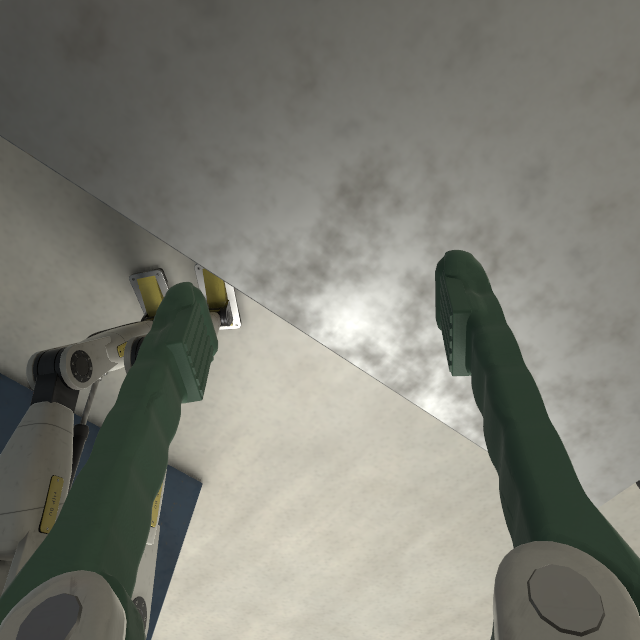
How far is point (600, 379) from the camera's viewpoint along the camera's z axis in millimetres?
488

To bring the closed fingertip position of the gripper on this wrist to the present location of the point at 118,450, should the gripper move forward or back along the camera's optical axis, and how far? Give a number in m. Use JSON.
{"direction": "back", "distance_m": 0.071}

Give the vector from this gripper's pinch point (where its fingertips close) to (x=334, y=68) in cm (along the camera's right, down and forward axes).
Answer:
(1.1, -19.8, 18.4)

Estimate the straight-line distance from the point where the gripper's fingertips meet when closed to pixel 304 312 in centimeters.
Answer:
28.3

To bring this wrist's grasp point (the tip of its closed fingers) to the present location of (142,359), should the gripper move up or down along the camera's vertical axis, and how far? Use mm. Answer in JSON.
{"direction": "down", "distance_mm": 18}

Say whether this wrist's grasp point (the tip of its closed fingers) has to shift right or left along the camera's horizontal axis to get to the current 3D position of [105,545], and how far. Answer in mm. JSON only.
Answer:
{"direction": "left", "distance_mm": 42}

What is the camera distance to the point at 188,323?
0.153m

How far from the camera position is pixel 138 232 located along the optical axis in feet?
4.290

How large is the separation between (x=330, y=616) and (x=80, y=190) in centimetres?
211.0

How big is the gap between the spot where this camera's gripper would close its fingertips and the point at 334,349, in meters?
0.304

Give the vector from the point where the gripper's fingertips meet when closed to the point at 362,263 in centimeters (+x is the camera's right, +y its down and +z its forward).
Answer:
(4.1, -4.9, 25.7)

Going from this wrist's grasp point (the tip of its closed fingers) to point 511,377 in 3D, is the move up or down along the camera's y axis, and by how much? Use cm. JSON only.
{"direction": "down", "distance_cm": 1.9}

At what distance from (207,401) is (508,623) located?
1.593m

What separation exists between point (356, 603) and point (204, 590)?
70.8 cm

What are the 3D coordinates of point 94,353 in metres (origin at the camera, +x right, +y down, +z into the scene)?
(-0.487, 0.072, 0.962)

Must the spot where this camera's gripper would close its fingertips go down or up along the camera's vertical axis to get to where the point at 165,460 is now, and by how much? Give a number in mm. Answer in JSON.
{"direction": "down", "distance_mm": 45}

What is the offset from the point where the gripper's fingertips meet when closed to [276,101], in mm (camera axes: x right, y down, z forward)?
(-37, -177, 196)

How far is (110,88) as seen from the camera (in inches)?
14.59

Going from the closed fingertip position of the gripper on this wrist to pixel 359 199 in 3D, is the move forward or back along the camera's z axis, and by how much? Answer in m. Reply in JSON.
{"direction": "forward", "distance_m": 0.230}

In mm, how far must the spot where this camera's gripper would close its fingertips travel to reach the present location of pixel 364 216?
257
